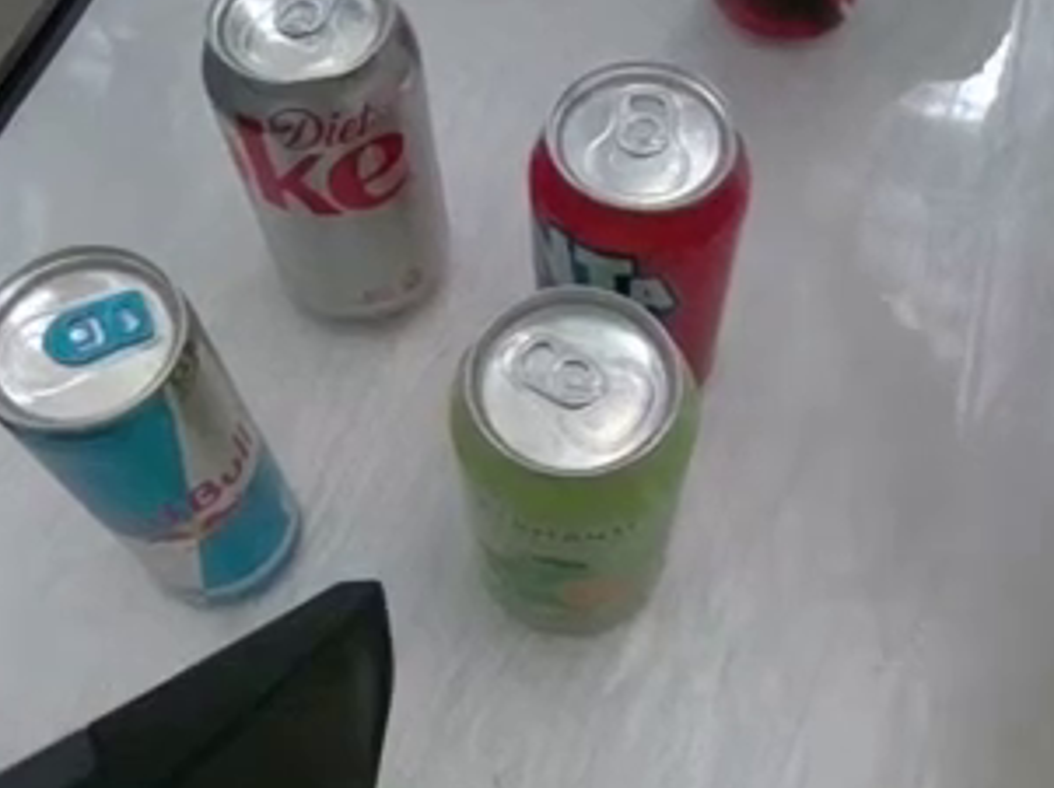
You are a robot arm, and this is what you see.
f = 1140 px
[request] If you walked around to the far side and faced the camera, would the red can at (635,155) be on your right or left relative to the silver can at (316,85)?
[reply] Left.
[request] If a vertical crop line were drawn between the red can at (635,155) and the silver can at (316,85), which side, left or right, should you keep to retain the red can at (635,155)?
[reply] Right.
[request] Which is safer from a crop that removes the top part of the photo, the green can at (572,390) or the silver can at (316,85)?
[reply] The green can.
